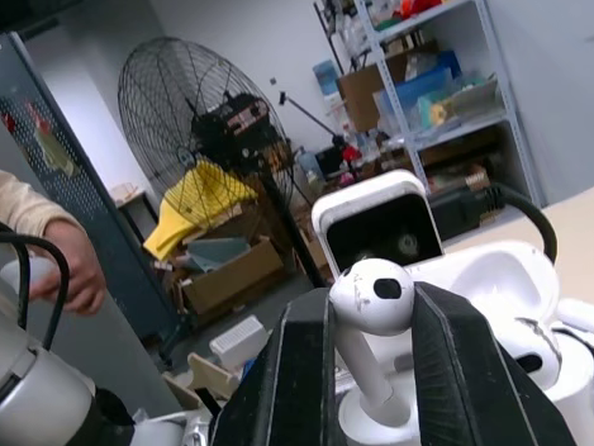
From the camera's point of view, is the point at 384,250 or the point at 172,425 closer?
the point at 384,250

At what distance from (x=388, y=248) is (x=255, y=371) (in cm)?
14.0

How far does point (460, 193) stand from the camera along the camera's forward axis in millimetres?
206

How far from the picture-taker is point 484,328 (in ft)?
0.241

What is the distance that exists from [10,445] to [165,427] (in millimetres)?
92

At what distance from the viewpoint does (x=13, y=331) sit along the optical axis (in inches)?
10.57

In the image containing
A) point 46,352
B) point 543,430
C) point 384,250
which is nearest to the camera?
point 543,430

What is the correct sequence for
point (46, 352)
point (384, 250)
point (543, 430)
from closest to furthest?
1. point (543, 430)
2. point (384, 250)
3. point (46, 352)

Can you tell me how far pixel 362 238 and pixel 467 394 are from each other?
0.462ft

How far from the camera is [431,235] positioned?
0.202 meters

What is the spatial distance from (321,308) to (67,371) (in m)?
0.255

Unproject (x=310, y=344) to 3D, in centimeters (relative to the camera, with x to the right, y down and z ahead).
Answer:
(0.2, 1.8, 7.3)

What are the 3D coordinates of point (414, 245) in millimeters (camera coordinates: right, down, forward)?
(48, 9, 202)

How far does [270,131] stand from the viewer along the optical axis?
4.229 ft

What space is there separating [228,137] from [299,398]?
47.40 inches

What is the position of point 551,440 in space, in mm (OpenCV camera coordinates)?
(31, 26, 57)

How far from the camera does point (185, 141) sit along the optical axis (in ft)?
4.264

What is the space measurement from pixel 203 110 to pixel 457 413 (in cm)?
128.0

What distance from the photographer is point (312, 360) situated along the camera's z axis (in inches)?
2.72

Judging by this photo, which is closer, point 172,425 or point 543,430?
point 543,430

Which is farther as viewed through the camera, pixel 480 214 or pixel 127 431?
pixel 127 431

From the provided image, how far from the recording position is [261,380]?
68 mm

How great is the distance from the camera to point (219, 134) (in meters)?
1.234
